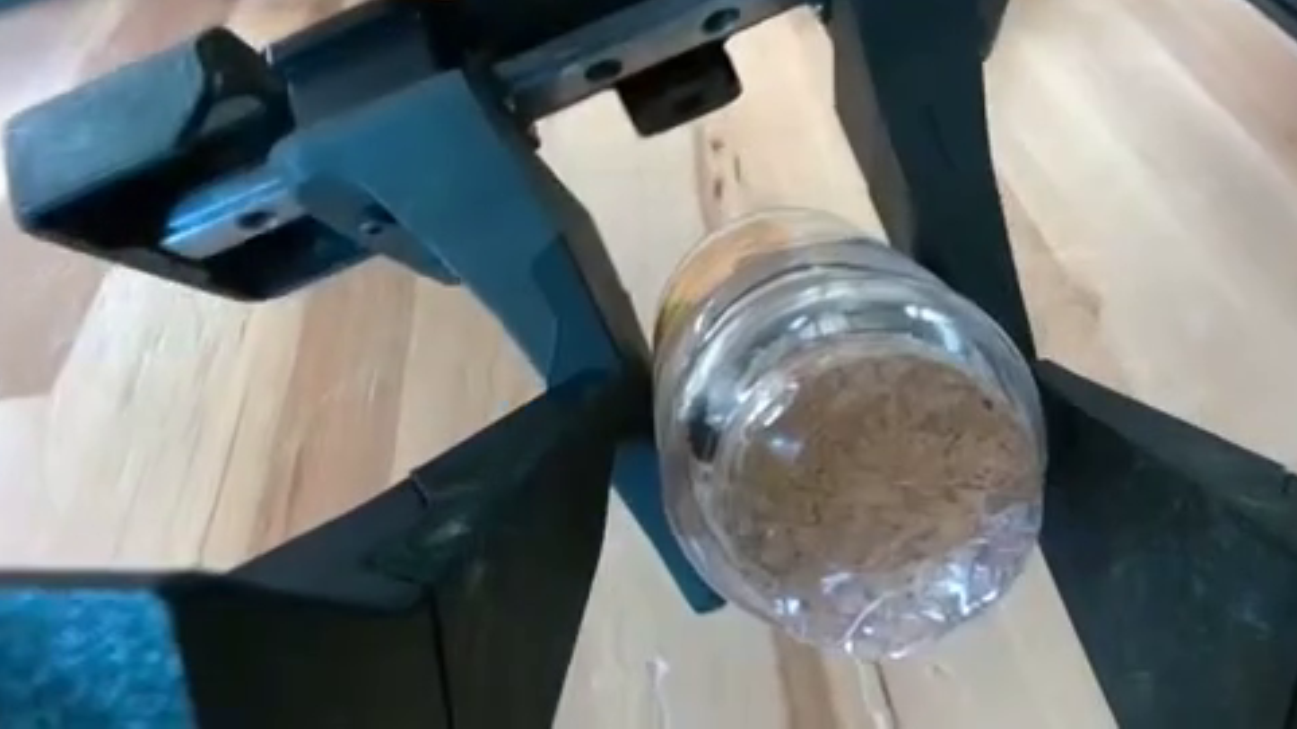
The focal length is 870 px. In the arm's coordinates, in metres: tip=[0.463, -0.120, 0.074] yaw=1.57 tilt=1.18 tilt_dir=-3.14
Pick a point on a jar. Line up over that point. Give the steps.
Jar: pixel (846, 407)
Spot straight below the gripper: (805, 402)
Error right in the picture ≈ 0.001 m
Error up in the picture ≈ -0.016 m
Picture right, in the arm's axes = (cos(yaw), sin(yaw)) = (cos(1.57), sin(1.57)) = (0.001, 1.000)
Picture up, in the arm's axes = (-sin(yaw), cos(yaw)) = (-1.000, 0.001)
Move = error right × picture right + error up × picture up = 0.001 × (0.001, 1.000) + (-0.016) × (-1.000, 0.001) = (0.016, 0.001) m
Goal = tip + move = (0.463, -0.120) + (0.016, 0.001) = (0.479, -0.119) m
Length of the move = √(0.016² + 0.001²) = 0.016 m
Lined up to begin with (within 0.02 m)? 0.016 < 0.02, so yes
